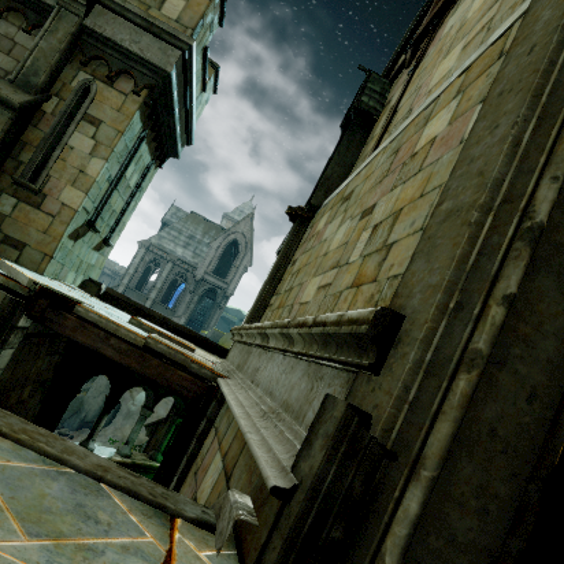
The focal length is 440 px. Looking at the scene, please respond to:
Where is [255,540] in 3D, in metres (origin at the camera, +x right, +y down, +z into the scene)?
(-0.13, 1.17, 1.95)

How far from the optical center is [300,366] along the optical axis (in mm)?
3512

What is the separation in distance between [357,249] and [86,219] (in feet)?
18.8

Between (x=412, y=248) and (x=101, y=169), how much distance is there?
632cm

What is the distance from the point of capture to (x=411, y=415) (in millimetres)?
1747

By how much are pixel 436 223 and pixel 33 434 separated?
2.29m

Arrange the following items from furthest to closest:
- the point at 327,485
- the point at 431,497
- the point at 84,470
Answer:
the point at 84,470 > the point at 327,485 > the point at 431,497

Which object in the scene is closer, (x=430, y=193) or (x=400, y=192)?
(x=430, y=193)

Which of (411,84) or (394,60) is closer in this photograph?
(411,84)

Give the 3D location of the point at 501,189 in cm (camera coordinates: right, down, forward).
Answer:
(92, -39, 194)

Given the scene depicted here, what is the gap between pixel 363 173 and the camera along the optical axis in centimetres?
688

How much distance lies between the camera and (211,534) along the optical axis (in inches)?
83.7

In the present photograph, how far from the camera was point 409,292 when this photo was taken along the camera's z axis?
6.99ft

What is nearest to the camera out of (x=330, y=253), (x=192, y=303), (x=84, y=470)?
(x=84, y=470)

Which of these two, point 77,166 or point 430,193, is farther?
point 77,166

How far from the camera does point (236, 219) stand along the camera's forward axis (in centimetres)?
7332

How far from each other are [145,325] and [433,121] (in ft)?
16.2

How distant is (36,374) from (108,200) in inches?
160

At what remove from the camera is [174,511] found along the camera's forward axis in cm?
212

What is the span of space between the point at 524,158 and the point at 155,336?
5.40 metres

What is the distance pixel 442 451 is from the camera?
1.60 m

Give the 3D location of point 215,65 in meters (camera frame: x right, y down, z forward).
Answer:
(-1.69, -5.41, 11.00)

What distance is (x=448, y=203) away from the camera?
7.41ft
